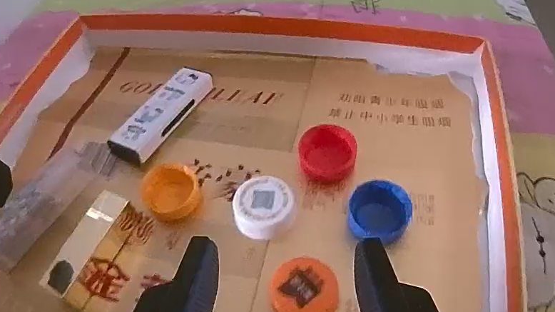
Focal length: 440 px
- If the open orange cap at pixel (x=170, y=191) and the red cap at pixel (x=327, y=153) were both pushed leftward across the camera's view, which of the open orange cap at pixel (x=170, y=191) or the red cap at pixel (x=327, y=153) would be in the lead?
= the open orange cap
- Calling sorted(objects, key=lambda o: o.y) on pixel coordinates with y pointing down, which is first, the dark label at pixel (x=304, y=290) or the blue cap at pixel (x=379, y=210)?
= the blue cap
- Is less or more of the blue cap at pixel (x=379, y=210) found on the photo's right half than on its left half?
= more
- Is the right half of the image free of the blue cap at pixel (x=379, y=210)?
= no
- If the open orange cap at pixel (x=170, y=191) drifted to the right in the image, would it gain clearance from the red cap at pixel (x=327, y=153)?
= no
